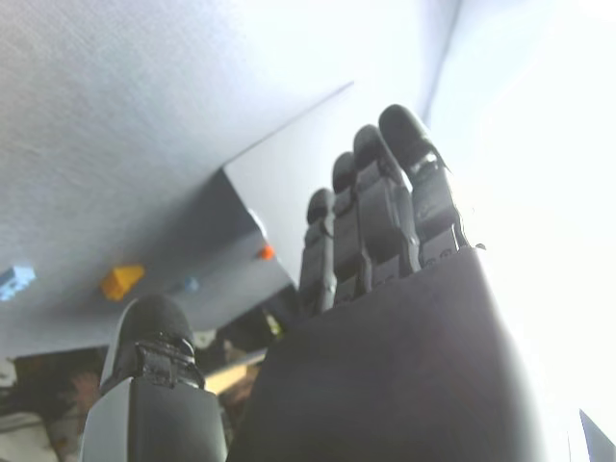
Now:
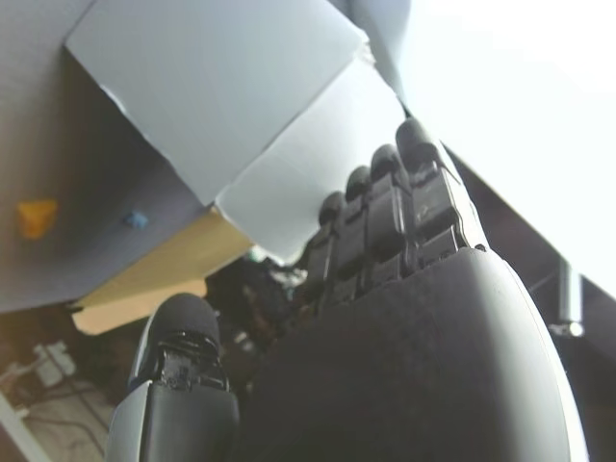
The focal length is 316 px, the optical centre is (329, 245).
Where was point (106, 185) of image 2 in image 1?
[186, 258]
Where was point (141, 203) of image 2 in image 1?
[200, 271]
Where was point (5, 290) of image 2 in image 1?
[57, 333]
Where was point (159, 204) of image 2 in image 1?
[213, 273]
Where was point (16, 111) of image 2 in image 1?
[161, 206]
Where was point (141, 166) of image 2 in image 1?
[219, 245]
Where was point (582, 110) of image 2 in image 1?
[600, 284]
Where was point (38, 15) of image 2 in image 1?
[216, 150]
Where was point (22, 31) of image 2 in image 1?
[200, 158]
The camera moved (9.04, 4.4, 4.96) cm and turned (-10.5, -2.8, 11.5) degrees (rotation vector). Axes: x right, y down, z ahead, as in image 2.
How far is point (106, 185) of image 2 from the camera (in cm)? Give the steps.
Match in image 1: (186, 258)
Lens distortion: small
With the camera's turn undone = (186, 258) rotated by (10.5, 2.8, -11.5) degrees = (204, 227)
Shift in x = 204 - 106 = 98 px
Pixels from centre = 204 - 329 = -125 px
Depth = (focal length * move right - pixels from centre * move ahead) / shift = (316 * 9.04 - (-125) * 4.96) / 98 = (2856.64 - (-620)) / 98 = 3476.64 / 98 = 35.5 cm
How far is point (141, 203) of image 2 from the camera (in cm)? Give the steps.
Match in image 1: (200, 271)
Lens distortion: small
With the camera's turn undone = (200, 271) rotated by (10.5, 2.8, -11.5) degrees = (220, 237)
Shift in x = 220 - 141 = 79 px
Pixels from centre = 220 - 329 = -109 px
Depth = (focal length * move right - pixels from centre * move ahead) / shift = (316 * 9.04 - (-109) * 4.96) / 79 = (2856.64 - (-540.64)) / 79 = 3397.28 / 79 = 43.0 cm
